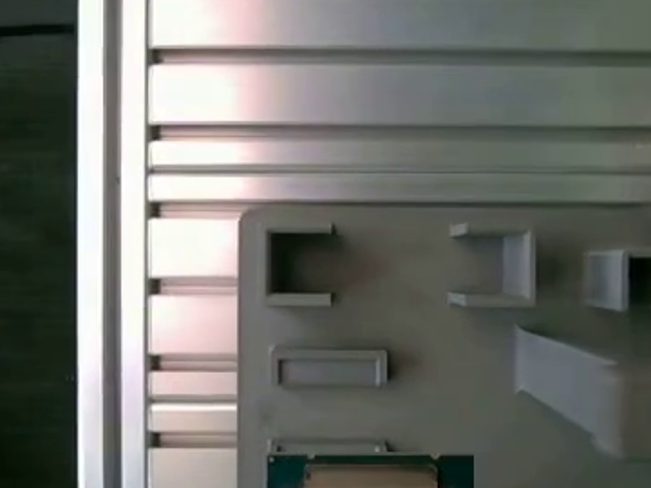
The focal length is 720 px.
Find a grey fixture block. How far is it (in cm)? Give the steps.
Pixel: (637, 411)
Edge pixels: (592, 438), (612, 361)
Size in pixels = sqrt((612 - 592)**2 + (438 - 361)**2) = 80 px
True size ~ 2.7 cm
Distance from the camera = focal length * true size / size in pixels = 720 * 2.7 / 80 = 24.3 cm
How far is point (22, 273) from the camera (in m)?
1.21
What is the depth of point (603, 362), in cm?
24.9
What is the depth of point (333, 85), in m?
0.37
